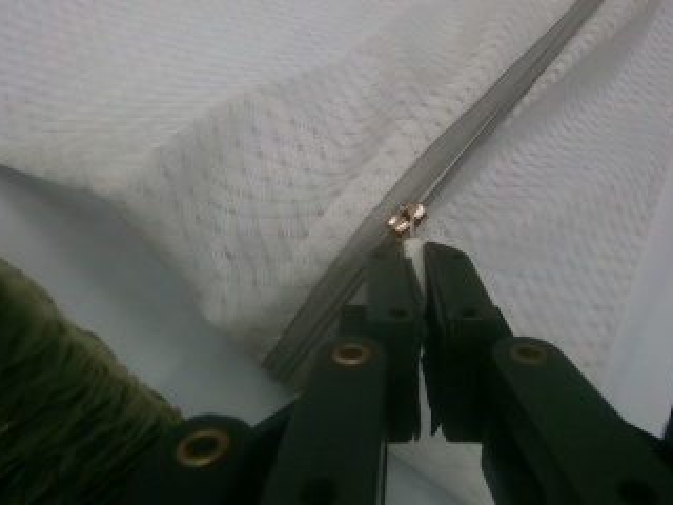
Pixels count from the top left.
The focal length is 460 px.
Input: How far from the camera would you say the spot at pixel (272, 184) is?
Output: 109 mm
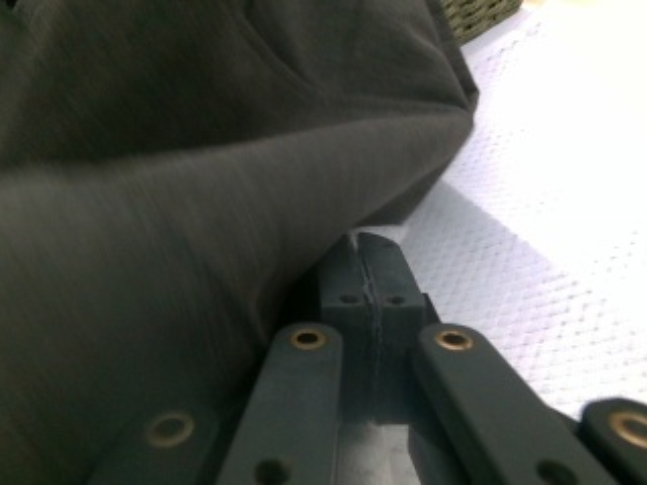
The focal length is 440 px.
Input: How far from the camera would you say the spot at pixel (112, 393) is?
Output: 67 mm
